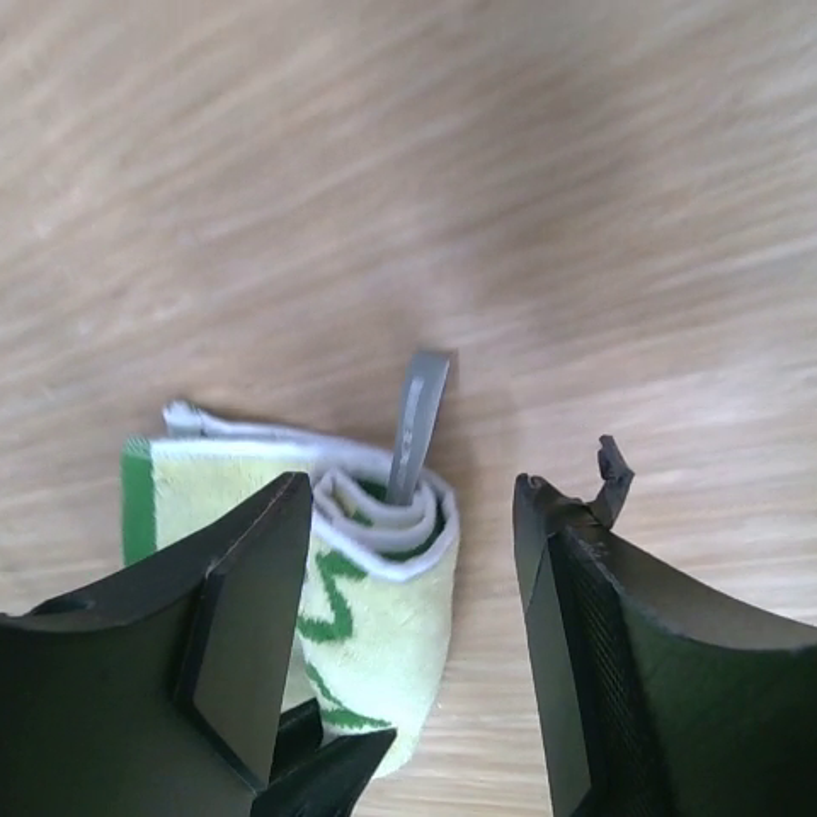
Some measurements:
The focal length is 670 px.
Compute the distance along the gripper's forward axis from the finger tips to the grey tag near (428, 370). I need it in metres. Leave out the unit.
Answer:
0.052
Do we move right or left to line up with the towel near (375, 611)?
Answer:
left
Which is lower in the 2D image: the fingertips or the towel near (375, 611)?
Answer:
the towel near (375, 611)
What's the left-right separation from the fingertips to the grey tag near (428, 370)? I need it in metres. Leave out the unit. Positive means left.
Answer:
-0.005
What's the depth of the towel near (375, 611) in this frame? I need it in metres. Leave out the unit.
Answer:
0.201
